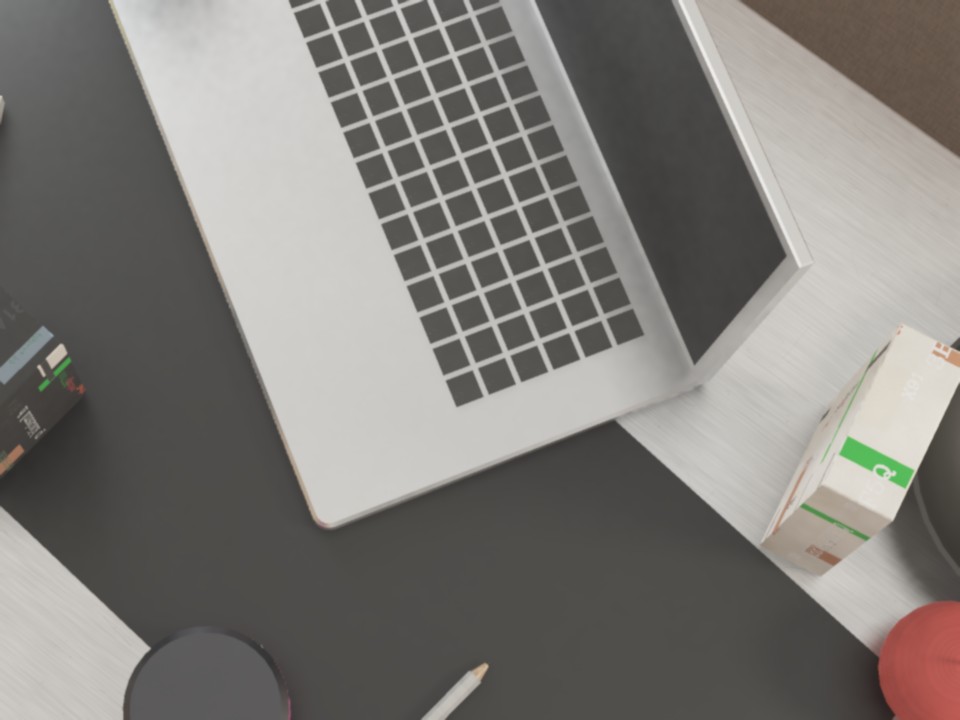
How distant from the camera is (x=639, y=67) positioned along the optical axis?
3.905 feet

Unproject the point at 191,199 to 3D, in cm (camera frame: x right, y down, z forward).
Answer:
(-15.8, -8.8, 128.4)

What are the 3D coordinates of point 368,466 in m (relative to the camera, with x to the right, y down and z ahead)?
(-0.060, 0.057, 1.253)

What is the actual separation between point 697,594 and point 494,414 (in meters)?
0.146

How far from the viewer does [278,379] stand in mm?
1262

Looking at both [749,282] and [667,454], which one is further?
[667,454]

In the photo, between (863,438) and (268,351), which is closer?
(863,438)

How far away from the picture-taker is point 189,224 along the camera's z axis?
1.293 m

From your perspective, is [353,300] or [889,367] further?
[353,300]

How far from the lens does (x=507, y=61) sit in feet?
4.306

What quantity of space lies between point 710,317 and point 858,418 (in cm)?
13.5

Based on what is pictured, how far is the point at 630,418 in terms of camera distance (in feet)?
4.201

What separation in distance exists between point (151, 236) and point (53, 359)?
0.470ft

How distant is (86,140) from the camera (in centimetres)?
130.2

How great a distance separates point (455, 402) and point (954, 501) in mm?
276

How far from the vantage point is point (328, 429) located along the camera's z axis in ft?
4.124

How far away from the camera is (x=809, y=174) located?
132.0cm
